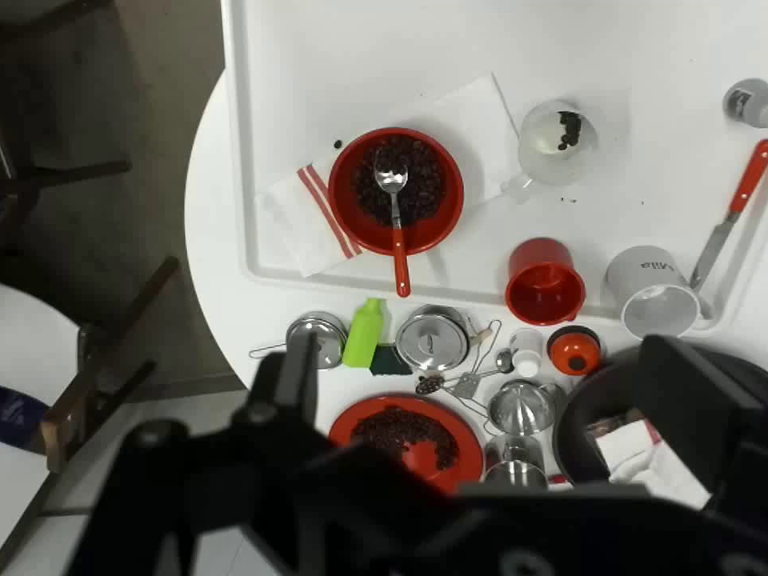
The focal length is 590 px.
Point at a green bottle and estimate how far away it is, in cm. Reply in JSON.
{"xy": [368, 321], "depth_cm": 85.5}
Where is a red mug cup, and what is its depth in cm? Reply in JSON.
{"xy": [546, 293], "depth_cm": 76.2}
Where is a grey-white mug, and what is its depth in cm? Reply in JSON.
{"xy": [646, 282], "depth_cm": 68.0}
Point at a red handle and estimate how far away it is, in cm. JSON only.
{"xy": [763, 153], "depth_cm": 64.6}
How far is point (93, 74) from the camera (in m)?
1.597
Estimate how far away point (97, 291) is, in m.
2.018
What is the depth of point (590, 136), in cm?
67.2
